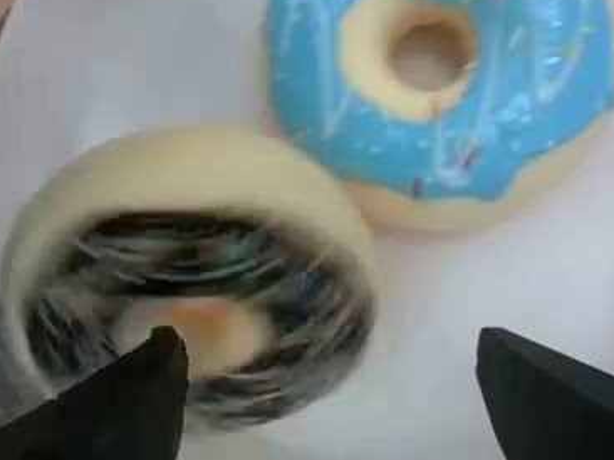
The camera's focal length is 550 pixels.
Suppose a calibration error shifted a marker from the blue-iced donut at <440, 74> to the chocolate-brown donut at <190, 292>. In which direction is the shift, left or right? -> Left
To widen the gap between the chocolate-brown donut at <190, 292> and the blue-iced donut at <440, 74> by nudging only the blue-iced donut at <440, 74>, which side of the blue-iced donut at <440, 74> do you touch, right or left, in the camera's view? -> Left
